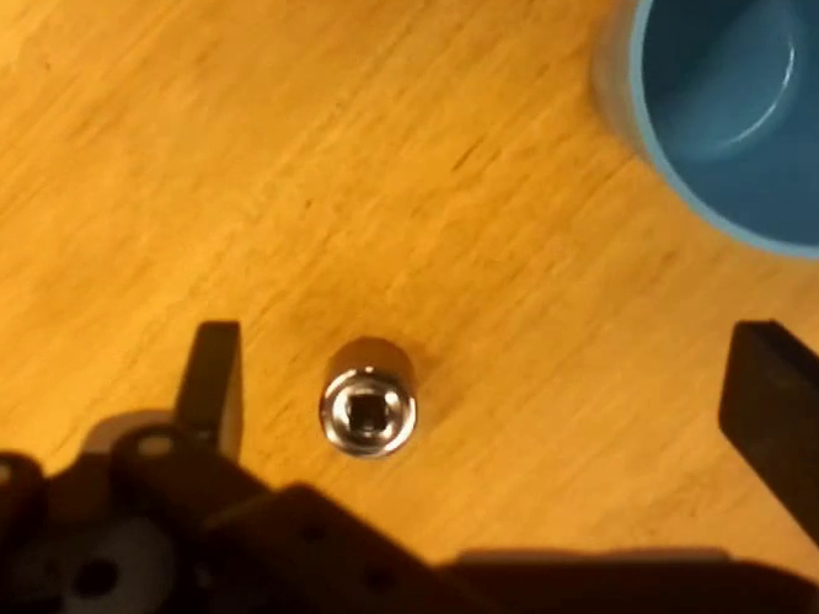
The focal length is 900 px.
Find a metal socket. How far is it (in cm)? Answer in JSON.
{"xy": [370, 412], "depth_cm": 24.5}
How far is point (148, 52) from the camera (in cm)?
25.8
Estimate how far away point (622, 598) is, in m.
0.09
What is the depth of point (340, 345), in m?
0.27
